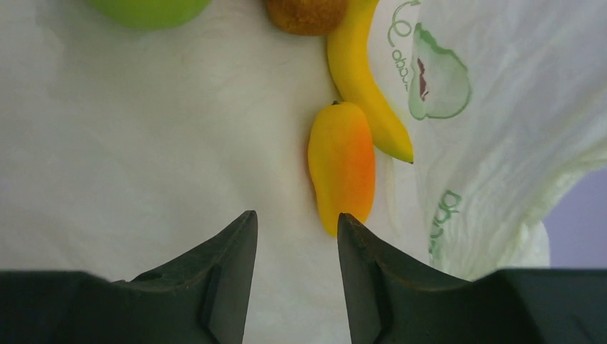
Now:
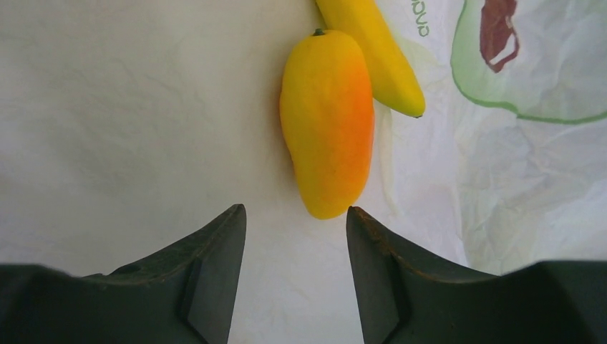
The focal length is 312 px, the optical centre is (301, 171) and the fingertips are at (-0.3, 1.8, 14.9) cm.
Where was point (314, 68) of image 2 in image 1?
[331, 124]
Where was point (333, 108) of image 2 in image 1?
[343, 150]
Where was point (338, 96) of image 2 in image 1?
[348, 142]
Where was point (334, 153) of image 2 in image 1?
[345, 183]
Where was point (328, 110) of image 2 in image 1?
[340, 151]
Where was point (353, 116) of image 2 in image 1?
[359, 156]
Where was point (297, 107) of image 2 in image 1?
[318, 149]
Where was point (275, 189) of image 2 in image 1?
[302, 211]
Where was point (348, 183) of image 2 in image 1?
[356, 206]
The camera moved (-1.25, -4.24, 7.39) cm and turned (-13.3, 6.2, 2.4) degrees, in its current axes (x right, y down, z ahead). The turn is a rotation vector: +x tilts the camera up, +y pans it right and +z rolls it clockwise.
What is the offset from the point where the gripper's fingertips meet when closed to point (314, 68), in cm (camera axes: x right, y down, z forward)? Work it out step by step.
In image 1: (331, 124)
Lens distortion: small
With the camera's turn undone = (331, 124) rotated by (13.3, -6.2, -2.4) degrees = (294, 46)
Disparity in y = 46 - 68 = -22 px
Pixels from centre = 46 - 171 = -125 px
Depth = (focal length · move down - pixels from centre · move ahead) / disparity = (312 · (-4.24) - (-125) · 7.39) / (-22) = (-1322.88 - (-923.75)) / (-22) = -399.13 / (-22) = 18.1 cm
Right of the camera = (x - centre x) · depth / focal length = (314 - 301) · 18.1 / 312 = 0.8 cm
Down from the camera = (y - centre y) · depth / focal length = (68 - 171) · 18.1 / 312 = -6.0 cm
From the fingertips = (right, down, depth) - fingertips = (0.8, -6.0, 18.1) - (-0.3, 1.8, 14.9) = (1.1, -7.8, 3.2) cm
Between the fingers? no
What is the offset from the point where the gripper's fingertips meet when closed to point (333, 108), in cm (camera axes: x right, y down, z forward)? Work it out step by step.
In image 1: (343, 150)
Lens distortion: small
With the camera's turn undone = (343, 150) rotated by (13.3, -6.2, -2.4) degrees = (307, 74)
Disparity in y = 74 - 108 = -34 px
Pixels from centre = 74 - 171 = -97 px
Depth = (focal length · move down - pixels from centre · move ahead) / disparity = (312 · (-4.24) - (-97) · 7.39) / (-34) = (-1322.88 - (-716.83)) / (-34) = -606.05 / (-34) = 17.8 cm
Right of the camera = (x - centre x) · depth / focal length = (333 - 301) · 17.8 / 312 = 1.8 cm
Down from the camera = (y - centre y) · depth / focal length = (108 - 171) · 17.8 / 312 = -3.6 cm
From the fingertips = (right, down, depth) - fingertips = (1.8, -3.6, 17.8) - (-0.3, 1.8, 14.9) = (2.1, -5.4, 2.9) cm
Between the fingers? no
